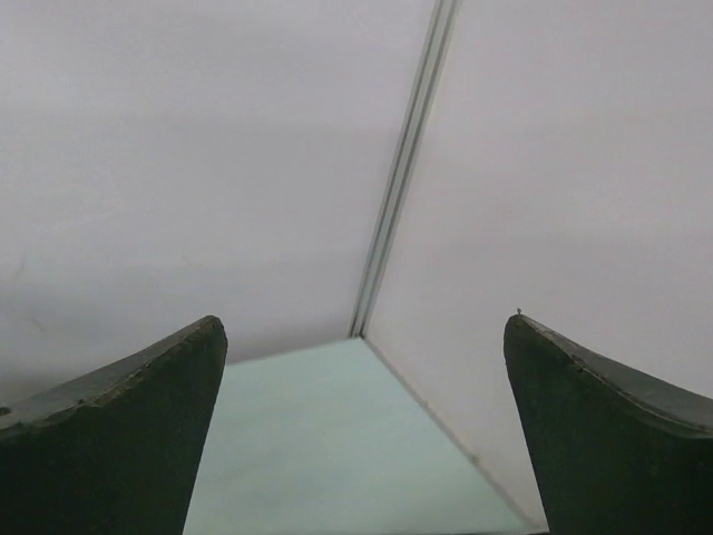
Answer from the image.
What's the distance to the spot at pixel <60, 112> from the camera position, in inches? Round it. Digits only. 23
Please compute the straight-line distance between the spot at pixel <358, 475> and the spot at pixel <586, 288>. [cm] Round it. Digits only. 44
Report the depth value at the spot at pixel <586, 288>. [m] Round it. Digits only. 0.65
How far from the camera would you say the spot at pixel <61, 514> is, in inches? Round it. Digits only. 3
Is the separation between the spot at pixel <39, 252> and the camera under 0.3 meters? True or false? False.
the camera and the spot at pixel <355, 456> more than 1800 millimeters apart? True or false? False.
